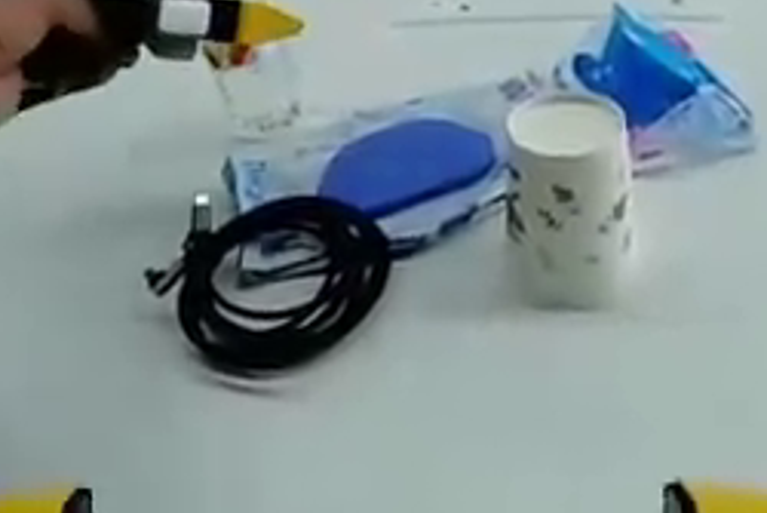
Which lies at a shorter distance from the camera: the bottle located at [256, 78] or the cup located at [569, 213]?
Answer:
The cup.
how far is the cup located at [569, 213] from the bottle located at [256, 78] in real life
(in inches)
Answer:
Approximately 10 inches.
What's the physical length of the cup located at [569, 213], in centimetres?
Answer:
Approximately 10 centimetres.
